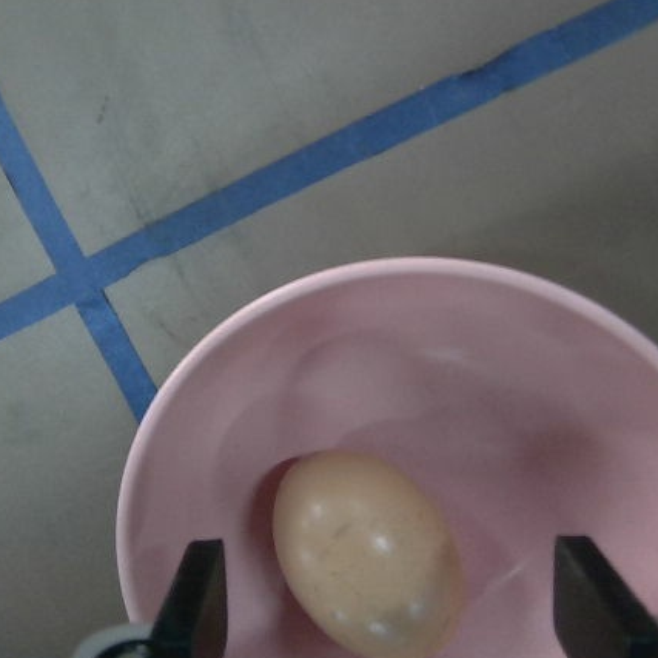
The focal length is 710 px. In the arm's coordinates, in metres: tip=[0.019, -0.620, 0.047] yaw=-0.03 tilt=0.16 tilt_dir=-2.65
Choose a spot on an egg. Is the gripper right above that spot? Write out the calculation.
Egg: pixel (365, 549)
Spot straight below the gripper: (388, 548)
Gap right in the picture ≈ -0.005 m
Gap up in the picture ≈ 0.000 m
Picture right, in the arm's axes = (cos(yaw), sin(yaw)) = (cos(-0.03), sin(-0.03)) = (1.000, -0.030)
Picture up, in the arm's axes = (-sin(yaw), cos(yaw)) = (0.030, 1.000)
Move = gap right · picture right + gap up · picture up = -0.005 · (1.000, -0.030) + 0.000 · (0.030, 1.000) = (-0.005, 0.000) m
New position = tip + move = (0.019, -0.620) + (-0.005, 0.000) = (0.014, -0.620) m
Distance to move = √((-0.005)² + 0.000²) = 0.005 m
Lined up (within 0.02 m)? 0.005 < 0.02, so yes
